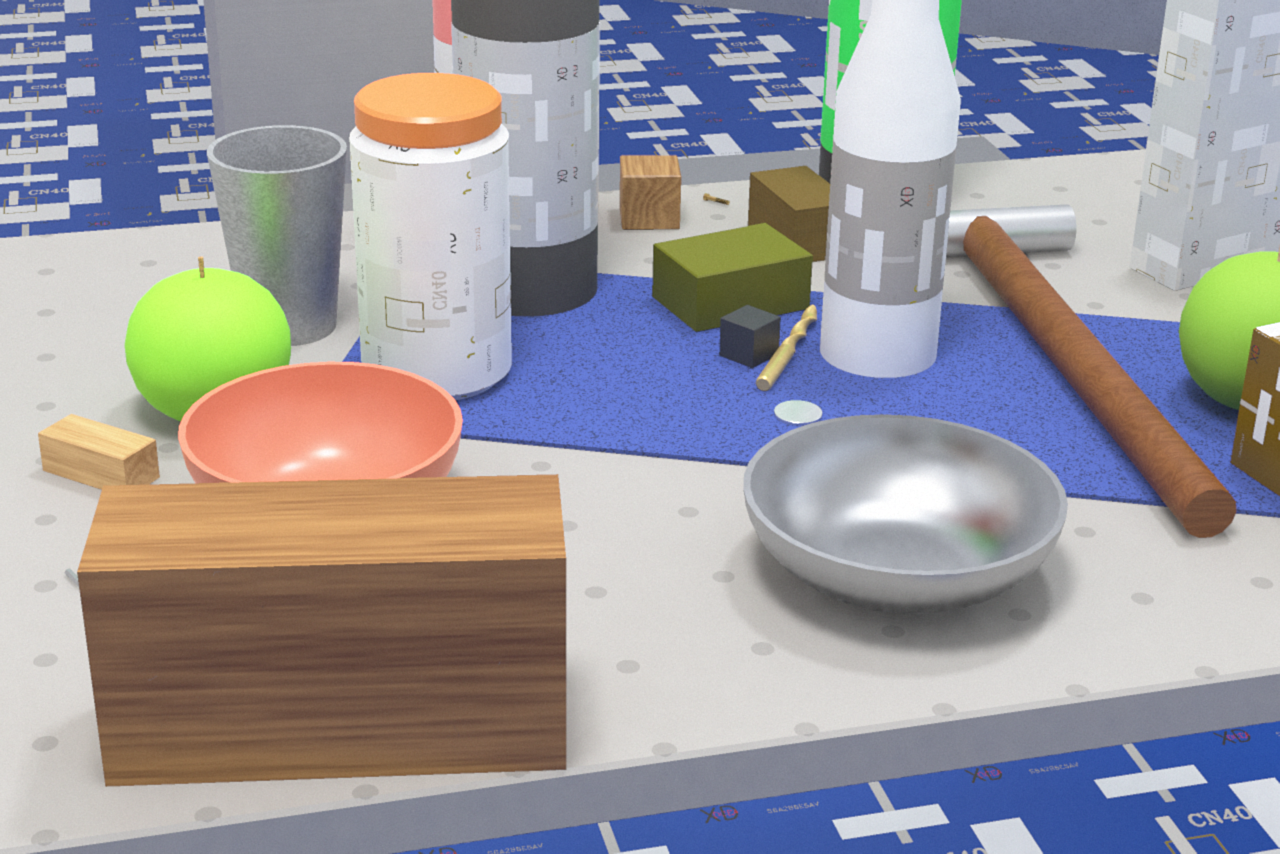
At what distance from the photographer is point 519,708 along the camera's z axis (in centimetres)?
73.1

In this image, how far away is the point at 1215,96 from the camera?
108.6 cm

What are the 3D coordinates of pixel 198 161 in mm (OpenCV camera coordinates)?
(-744, -448, 3441)

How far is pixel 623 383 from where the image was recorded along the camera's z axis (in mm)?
1018

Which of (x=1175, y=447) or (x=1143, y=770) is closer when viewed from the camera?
(x=1175, y=447)

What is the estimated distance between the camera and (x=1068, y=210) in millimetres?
1171

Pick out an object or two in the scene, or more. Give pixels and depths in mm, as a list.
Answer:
- cube (650, 192): 1190 mm

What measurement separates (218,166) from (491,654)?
0.390 meters

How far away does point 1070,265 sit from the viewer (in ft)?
3.824

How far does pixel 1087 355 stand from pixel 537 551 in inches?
15.79

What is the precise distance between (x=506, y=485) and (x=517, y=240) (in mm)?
340

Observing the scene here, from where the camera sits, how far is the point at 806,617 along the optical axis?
2.749 feet

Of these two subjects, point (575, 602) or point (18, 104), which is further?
point (18, 104)

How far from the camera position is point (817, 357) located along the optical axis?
1048 millimetres

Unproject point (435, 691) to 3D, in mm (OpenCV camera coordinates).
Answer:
(-73, 94, 725)

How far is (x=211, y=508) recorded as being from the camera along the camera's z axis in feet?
2.391

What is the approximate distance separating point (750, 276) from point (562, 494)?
0.677 ft

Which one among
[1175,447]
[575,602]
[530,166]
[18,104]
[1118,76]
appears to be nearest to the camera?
[575,602]
